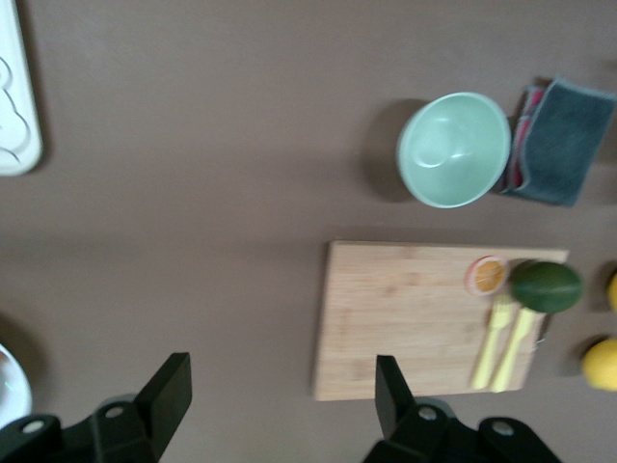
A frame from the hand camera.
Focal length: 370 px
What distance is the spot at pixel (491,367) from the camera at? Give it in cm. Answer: Approximately 54.9 cm.
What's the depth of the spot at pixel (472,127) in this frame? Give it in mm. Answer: Approximately 407 mm.
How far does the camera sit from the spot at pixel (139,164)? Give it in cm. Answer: Approximately 39.6 cm.
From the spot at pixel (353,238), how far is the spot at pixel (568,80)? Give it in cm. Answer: Approximately 31.6 cm.
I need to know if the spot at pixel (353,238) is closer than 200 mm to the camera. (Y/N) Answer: N.
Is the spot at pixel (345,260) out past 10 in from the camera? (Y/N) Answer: Y.
